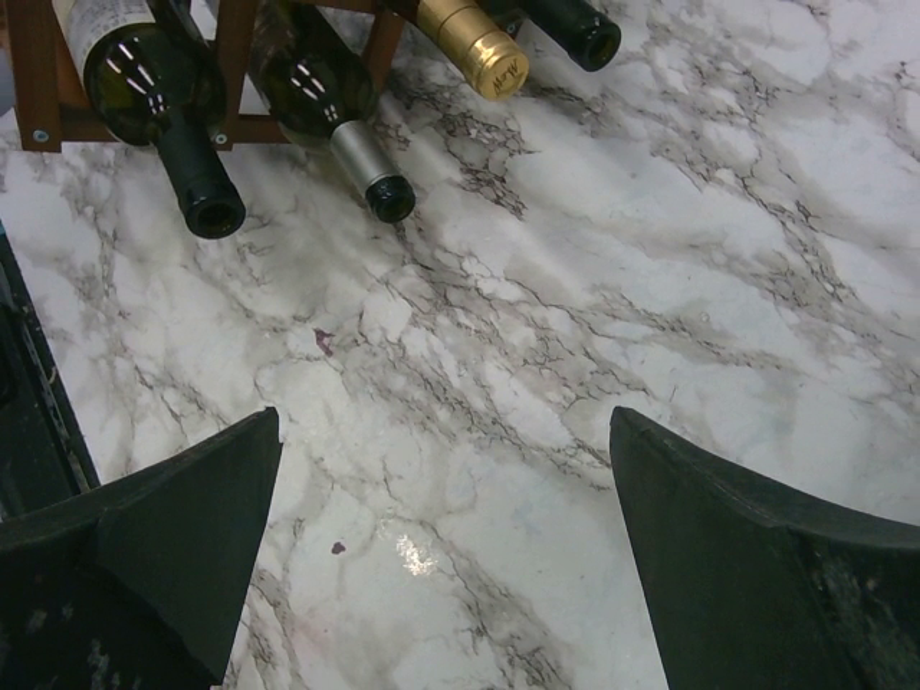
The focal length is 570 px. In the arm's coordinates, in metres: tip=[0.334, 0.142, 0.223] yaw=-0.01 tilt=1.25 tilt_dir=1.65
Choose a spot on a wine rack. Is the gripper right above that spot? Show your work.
Wine rack: pixel (55, 114)
Going straight down, the gripper lands at: (545, 503)
Gap right in the picture ≈ -0.259 m
Gap up in the picture ≈ 0.218 m
Picture right, in the arm's axes = (cos(yaw), sin(yaw)) = (cos(-0.01), sin(-0.01)) = (1.000, -0.010)
Picture up, in the arm's axes = (-sin(yaw), cos(yaw)) = (0.010, 1.000)
Move = gap right · picture right + gap up · picture up = -0.259 · (1.000, -0.010) + 0.218 · (0.010, 1.000) = (-0.257, 0.221) m
Goal = tip + move = (0.334, 0.142) + (-0.257, 0.221) = (0.077, 0.363) m
Distance to move = √((-0.257)² + 0.221²) = 0.339 m
Lined up (within 0.02 m)? 0.339 ≥ 0.02, so no
